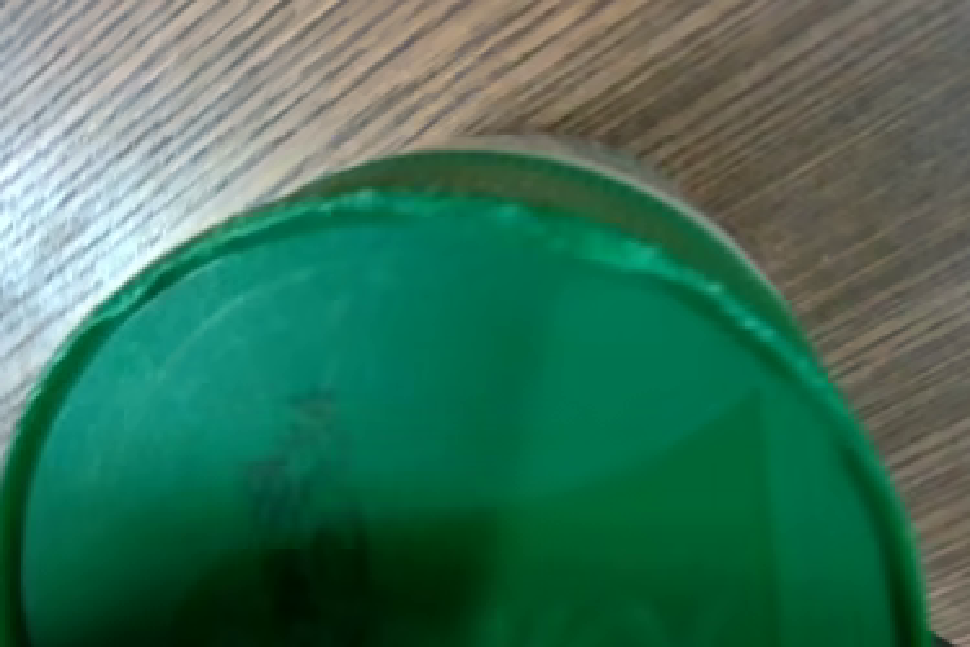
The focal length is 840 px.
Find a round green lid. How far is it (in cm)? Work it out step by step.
Location: (448, 482)
Edges: (1, 478), (888, 478)
Apparent size = 888 − 1 = 887 px
Actual size ≈ 7.0 cm
Depth = focal length × actual size ÷ apparent size = 840 × 7.0 ÷ 887 = 6.6 cm
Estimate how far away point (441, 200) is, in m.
0.06
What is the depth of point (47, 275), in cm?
14.7
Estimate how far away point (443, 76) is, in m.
0.13
